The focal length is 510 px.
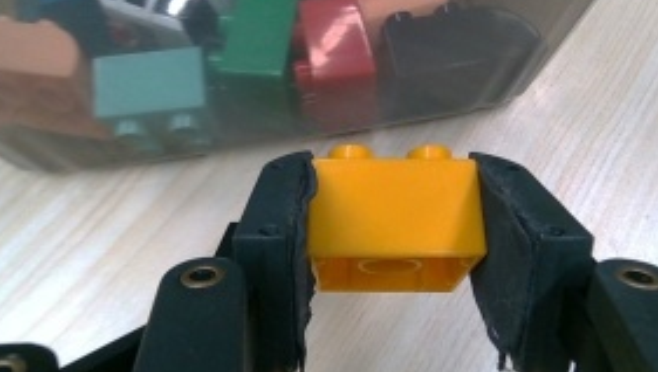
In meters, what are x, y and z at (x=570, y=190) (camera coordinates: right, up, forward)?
(0.082, -0.002, 0.169)

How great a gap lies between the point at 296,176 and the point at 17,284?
0.402 ft

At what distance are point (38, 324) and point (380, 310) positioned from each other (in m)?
0.104

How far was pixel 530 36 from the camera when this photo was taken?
0.139 meters

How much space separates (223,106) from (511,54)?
0.086m

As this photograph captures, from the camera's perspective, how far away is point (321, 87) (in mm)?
147

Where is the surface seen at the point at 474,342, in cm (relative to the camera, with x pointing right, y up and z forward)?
(4.3, -4.7, 15.0)

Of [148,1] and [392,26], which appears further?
[392,26]

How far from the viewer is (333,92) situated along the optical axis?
150mm

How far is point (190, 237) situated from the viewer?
16.8cm

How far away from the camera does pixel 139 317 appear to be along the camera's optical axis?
0.158 metres

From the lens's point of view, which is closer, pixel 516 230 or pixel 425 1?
pixel 516 230

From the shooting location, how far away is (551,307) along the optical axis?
74 millimetres

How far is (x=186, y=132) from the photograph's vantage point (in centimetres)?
15.9

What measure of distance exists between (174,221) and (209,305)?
11.1cm

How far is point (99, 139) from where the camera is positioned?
15.7cm

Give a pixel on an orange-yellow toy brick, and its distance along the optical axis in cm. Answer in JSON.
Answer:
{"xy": [394, 221], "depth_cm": 8.9}

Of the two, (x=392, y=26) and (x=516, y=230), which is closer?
(x=516, y=230)
